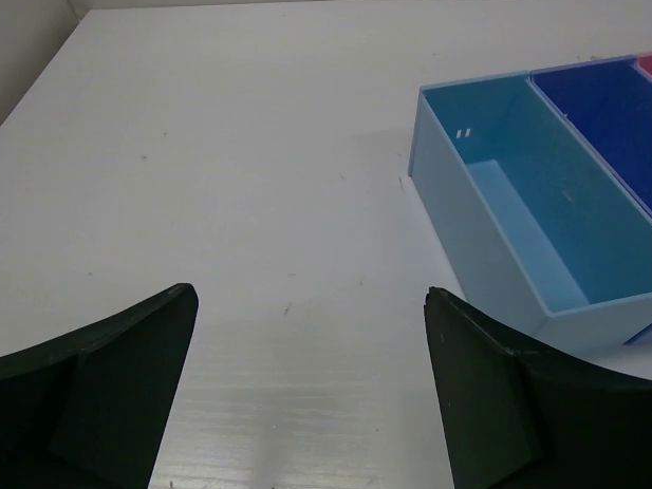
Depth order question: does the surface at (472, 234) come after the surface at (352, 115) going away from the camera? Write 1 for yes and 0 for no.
0
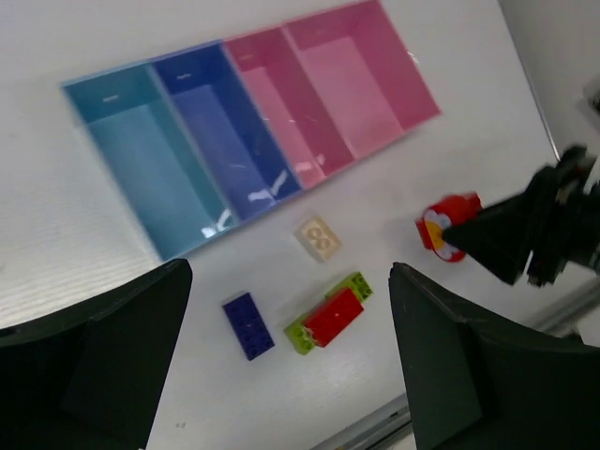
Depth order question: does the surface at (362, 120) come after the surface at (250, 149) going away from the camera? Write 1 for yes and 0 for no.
1
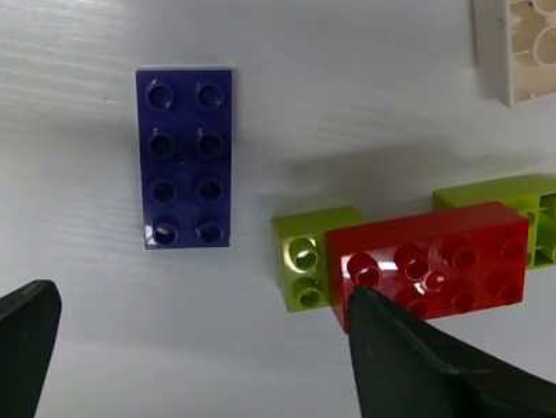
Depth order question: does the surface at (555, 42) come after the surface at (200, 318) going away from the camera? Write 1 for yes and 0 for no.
0
